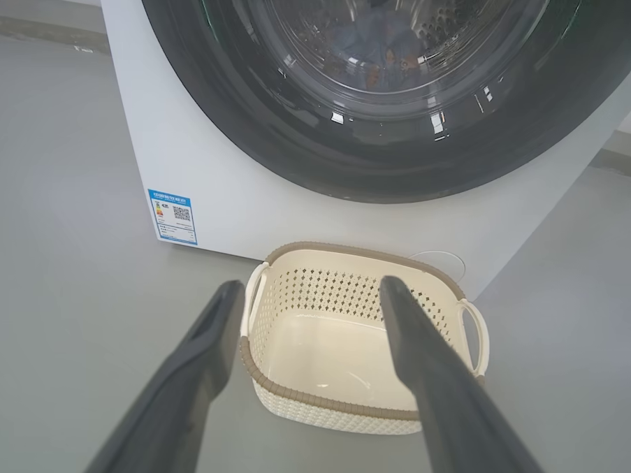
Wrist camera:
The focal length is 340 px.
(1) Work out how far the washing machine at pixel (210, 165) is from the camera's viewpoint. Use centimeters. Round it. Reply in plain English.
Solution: The distance from the camera to the washing machine at pixel (210, 165) is 46 cm.
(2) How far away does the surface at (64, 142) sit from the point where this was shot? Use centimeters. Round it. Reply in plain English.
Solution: In this image, the depth of the surface at (64, 142) is roughly 76 cm.
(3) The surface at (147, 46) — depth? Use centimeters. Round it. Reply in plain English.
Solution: The surface at (147, 46) is at a depth of 36 cm.
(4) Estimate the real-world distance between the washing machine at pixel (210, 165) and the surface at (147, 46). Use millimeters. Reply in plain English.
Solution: From the washing machine at pixel (210, 165) to the surface at (147, 46) it is 154 mm.
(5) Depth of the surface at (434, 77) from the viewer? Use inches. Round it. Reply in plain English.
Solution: The estimated depth of the surface at (434, 77) from the camera is 14 in.
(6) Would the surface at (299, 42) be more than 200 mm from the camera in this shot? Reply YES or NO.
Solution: YES
